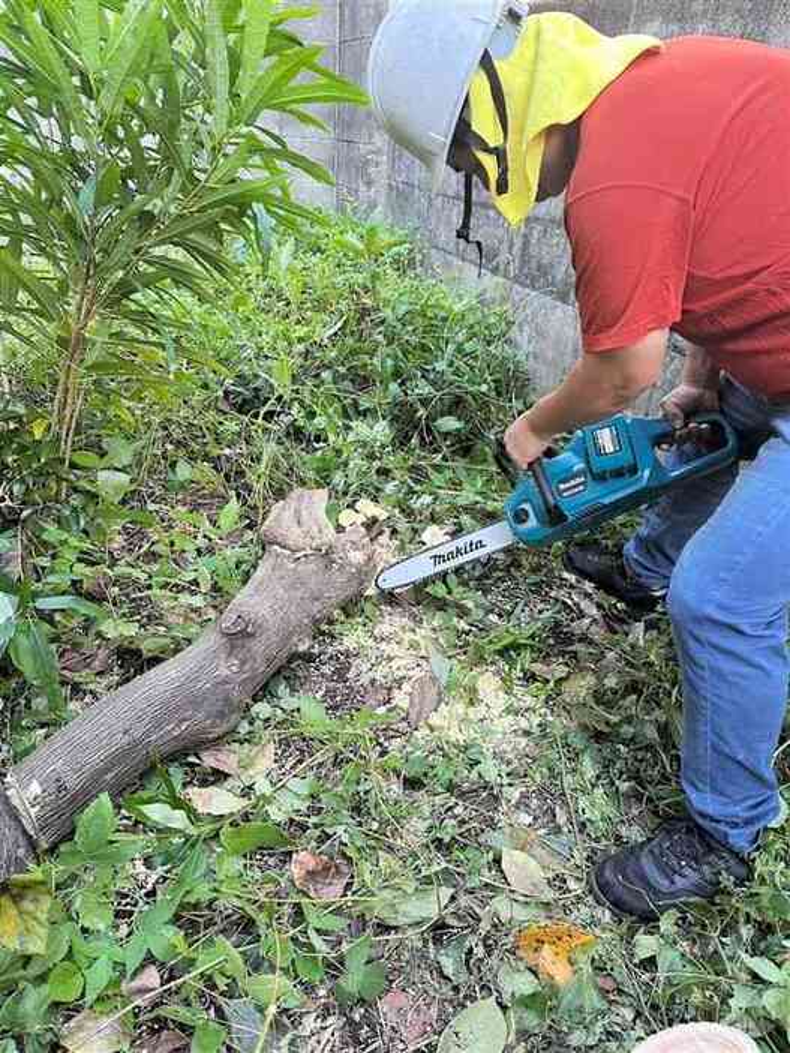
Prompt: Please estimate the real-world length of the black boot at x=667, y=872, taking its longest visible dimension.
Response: I'd say 0.26 metres.

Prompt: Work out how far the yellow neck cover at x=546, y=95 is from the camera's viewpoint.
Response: Looks like 1.58 metres.

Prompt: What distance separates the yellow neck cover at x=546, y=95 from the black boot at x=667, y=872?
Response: approx 1.29 metres

